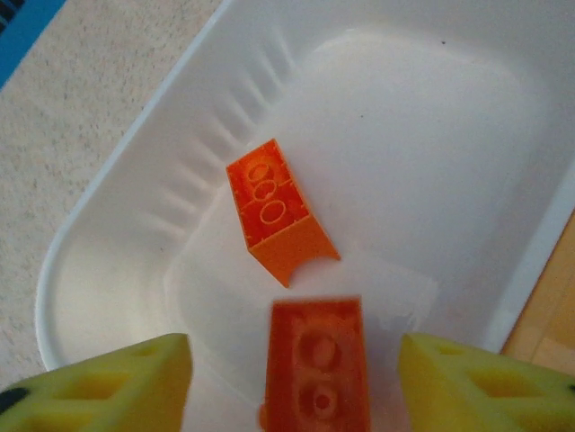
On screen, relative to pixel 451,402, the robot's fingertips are higher.
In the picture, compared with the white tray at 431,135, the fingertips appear lower.
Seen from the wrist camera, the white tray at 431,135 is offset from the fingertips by 7 centimetres to the right.
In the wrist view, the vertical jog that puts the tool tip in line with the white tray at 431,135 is 3 centimetres up.
